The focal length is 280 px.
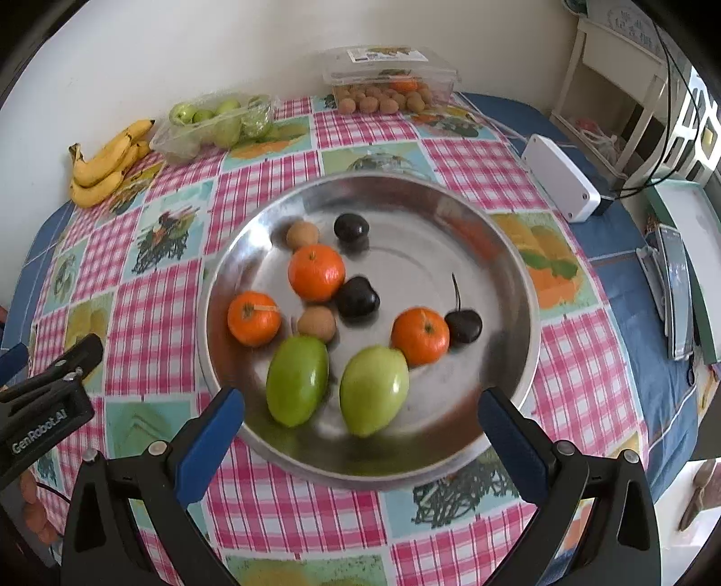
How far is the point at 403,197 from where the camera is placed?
22.4 centimetres

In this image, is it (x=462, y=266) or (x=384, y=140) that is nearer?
(x=462, y=266)

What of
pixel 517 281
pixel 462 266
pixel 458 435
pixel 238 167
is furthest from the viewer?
pixel 238 167

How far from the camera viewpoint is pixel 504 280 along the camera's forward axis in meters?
0.187

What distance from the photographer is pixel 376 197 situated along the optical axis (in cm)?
22.8

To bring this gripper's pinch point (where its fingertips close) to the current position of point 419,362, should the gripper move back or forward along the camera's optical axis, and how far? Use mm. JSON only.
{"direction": "forward", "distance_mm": 38}

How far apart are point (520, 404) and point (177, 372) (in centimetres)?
24.9

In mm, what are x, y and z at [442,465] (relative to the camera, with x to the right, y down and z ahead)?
(45, 84, 127)

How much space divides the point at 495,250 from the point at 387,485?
179mm

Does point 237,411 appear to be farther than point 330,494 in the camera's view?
No

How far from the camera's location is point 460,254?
0.214 m

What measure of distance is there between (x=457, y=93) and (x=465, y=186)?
0.302 m

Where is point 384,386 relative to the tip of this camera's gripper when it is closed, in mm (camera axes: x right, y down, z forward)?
(12, 6, 17)

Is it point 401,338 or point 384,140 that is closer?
point 401,338

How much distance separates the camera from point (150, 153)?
13.56 inches

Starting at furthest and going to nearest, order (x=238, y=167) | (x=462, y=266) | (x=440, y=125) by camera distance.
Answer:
(x=440, y=125) > (x=238, y=167) > (x=462, y=266)

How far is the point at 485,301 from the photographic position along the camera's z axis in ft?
0.648

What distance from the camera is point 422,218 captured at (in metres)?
0.225

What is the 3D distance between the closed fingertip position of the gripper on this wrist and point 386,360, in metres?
0.028

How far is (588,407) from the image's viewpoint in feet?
0.521

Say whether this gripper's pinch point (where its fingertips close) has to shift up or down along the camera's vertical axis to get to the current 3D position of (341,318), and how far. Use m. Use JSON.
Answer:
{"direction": "up", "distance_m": 0.030}

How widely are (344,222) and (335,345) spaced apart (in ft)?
0.314

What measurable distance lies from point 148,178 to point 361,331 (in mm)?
416

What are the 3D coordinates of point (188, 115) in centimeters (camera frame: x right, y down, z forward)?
(-26.5, -30.2, 28.7)

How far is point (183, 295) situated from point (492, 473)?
28.6 cm

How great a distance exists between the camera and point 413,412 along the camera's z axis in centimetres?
17.1

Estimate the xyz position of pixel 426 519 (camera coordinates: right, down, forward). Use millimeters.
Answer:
(44, 137, 139)
